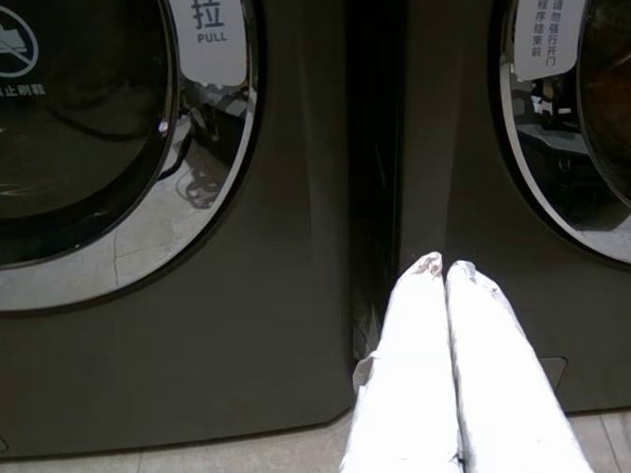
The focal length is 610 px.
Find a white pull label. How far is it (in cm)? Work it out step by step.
Pixel: (559, 20)
Endpoints: (514, 23), (580, 33)
Size in the image = sqrt((580 - 514)**2 + (33 - 23)**2) = 67 px
Actual size ~ 5.6 cm
Distance from the camera = focal length * actual size / size in the image = 610 * 5.6 / 67 = 51.0 cm
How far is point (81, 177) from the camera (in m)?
0.562
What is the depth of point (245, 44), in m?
0.493
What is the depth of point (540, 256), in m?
0.683
